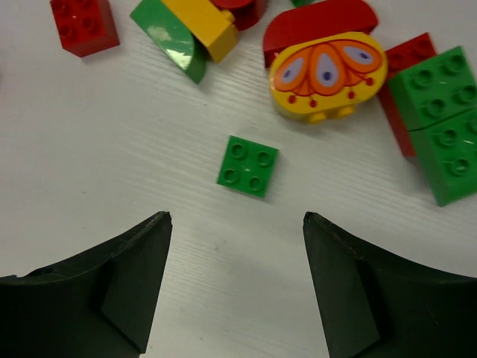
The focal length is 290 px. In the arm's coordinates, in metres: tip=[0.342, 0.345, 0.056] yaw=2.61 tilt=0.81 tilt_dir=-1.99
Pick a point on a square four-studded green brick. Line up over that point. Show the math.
Square four-studded green brick: at (247, 165)
Where the gripper would land: (245, 204)
Error right in the picture ≈ 0.003 m
Error up in the picture ≈ 0.026 m
Picture right, in the arm's axes = (cos(yaw), sin(yaw)) = (cos(2.61), sin(2.61)) = (-0.862, 0.507)
Picture up, in the arm's axes = (-sin(yaw), cos(yaw)) = (-0.507, -0.862)
Move = error right · picture right + error up · picture up = 0.003 · (-0.862, 0.507) + 0.026 · (-0.507, -0.862) = (-0.016, -0.021) m
Target = tip + move = (0.342, 0.345) + (-0.016, -0.021) = (0.326, 0.324) m
Distance to move = √((-0.016)² + (-0.021)²) = 0.026 m
Lined up before moving (within 0.02 m)? 0.026 ≥ 0.02, so no
